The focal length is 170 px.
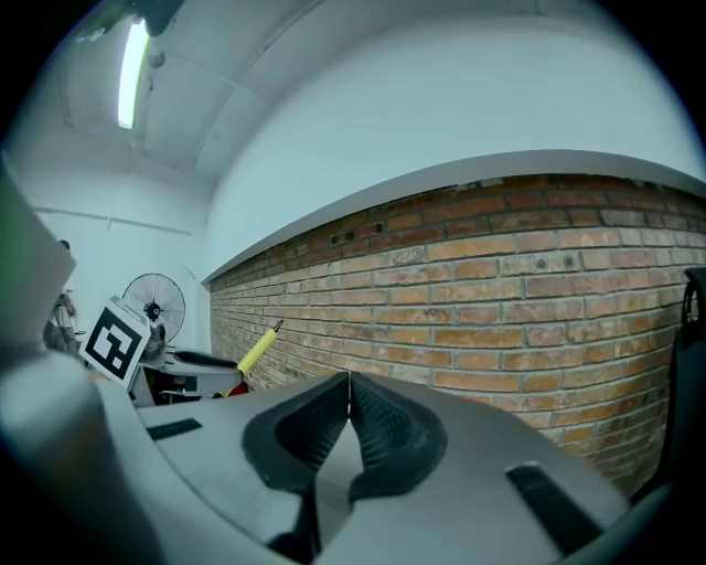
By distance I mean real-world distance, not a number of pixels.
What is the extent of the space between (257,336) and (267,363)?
0.19 meters

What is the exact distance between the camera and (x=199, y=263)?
173.7 centimetres

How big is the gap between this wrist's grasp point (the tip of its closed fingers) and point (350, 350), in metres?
0.48

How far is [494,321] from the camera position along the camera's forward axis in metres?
0.33

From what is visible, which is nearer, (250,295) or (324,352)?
(324,352)

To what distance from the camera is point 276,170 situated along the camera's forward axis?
0.71 meters

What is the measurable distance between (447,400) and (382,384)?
37 mm

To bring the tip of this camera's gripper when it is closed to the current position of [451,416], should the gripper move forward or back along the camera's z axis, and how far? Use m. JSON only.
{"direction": "back", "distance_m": 0.054}

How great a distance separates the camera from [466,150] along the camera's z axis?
264 mm

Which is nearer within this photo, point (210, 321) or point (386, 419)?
point (386, 419)

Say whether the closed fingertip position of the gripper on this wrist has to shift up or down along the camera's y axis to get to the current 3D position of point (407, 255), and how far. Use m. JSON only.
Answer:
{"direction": "up", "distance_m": 0.141}

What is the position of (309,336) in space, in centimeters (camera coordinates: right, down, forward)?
(-18.4, 21.2, 66.9)

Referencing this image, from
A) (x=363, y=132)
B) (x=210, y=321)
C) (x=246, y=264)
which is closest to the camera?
(x=363, y=132)

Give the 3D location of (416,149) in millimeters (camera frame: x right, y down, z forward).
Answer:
(153, -332, 327)

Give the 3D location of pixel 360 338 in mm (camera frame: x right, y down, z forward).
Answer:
(22, 175, 537)

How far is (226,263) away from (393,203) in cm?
117.5

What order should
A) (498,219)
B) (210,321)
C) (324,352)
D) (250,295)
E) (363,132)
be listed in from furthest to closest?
1. (210,321)
2. (250,295)
3. (324,352)
4. (363,132)
5. (498,219)

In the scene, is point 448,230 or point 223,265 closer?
point 448,230

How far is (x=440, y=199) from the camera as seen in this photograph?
1.389 feet

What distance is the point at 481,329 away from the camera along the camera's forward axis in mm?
347

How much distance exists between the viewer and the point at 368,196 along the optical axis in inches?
17.43

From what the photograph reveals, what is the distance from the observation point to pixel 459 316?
1.251ft

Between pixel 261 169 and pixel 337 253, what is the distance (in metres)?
0.81

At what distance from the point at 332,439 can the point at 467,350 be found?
41.4cm

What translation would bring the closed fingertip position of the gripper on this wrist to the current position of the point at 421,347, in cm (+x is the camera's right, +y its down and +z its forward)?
(19.6, 11.8, 32.0)

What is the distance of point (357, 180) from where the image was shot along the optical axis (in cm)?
41.8

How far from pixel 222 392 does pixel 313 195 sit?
22.36 inches
